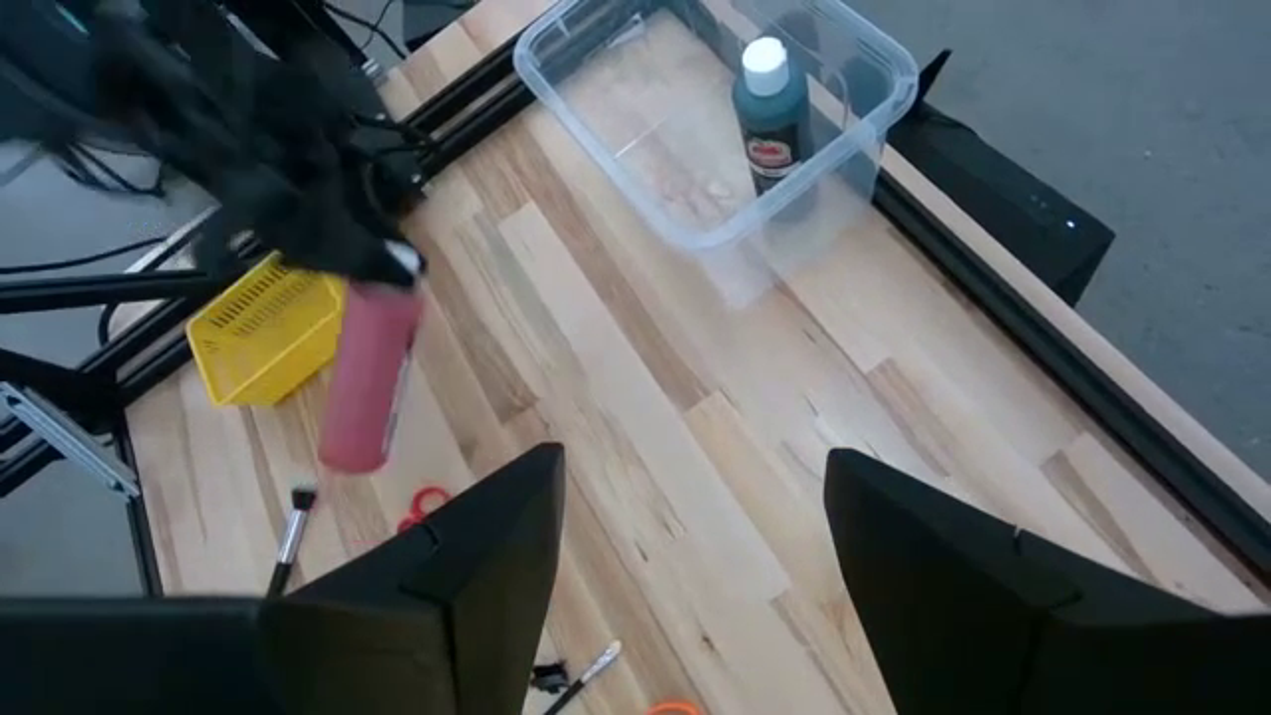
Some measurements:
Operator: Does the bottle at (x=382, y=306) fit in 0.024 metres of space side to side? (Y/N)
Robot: N
